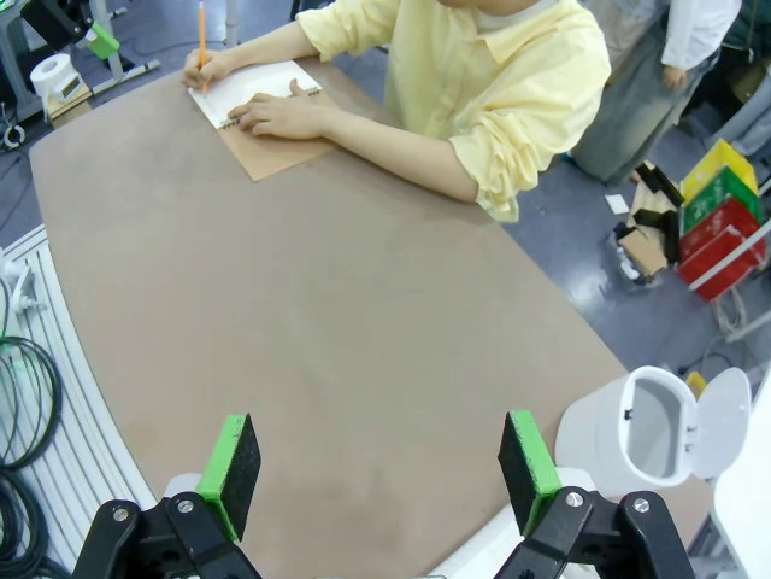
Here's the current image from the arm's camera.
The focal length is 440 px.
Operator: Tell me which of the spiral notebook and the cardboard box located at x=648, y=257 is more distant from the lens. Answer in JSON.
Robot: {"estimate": "cardboard box"}
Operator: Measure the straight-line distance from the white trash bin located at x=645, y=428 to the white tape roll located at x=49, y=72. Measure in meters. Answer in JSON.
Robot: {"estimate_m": 2.16}
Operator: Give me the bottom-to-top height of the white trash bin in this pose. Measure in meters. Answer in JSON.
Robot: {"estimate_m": 0.22}
